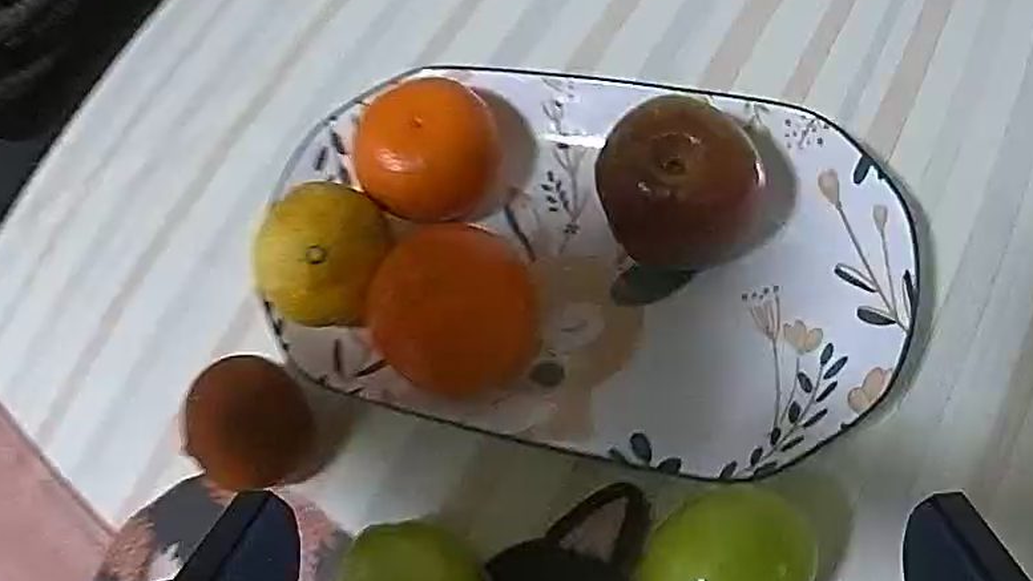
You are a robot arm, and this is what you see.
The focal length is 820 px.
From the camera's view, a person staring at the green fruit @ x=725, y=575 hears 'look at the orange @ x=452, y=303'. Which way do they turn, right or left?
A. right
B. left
B.

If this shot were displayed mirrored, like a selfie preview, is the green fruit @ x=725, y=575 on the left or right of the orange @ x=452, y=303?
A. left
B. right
A.

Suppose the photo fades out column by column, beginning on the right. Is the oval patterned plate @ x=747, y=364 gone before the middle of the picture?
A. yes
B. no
A.

